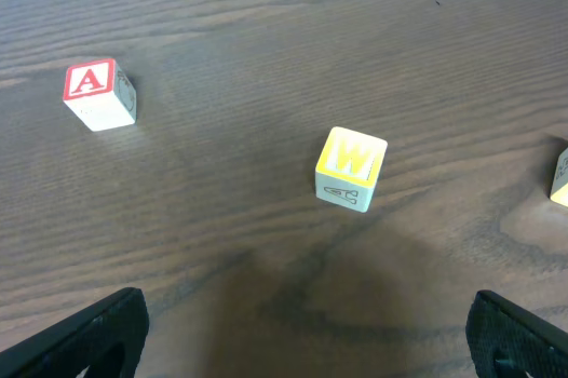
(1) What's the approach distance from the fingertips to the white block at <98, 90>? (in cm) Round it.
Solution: 14
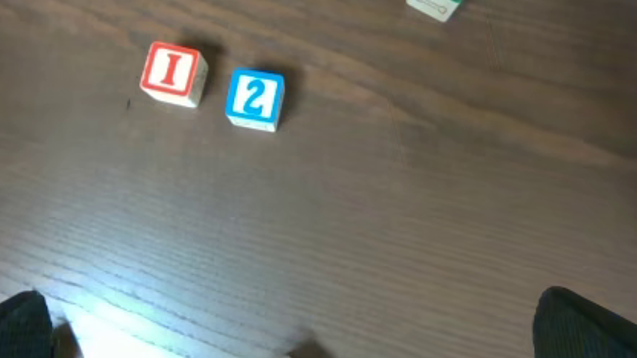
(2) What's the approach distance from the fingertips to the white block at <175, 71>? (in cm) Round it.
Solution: 21
